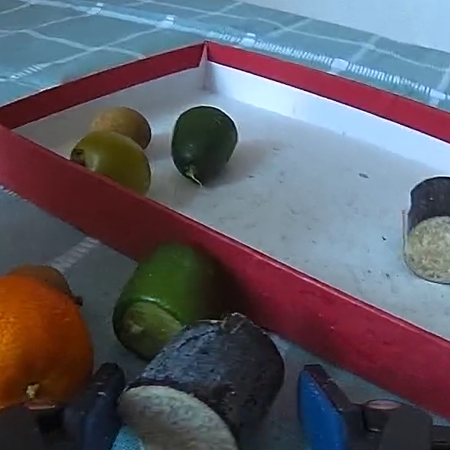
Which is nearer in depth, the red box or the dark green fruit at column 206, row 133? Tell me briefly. That's the dark green fruit.
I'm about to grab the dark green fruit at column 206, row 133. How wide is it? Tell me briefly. Somewhere near 3.0 centimetres.
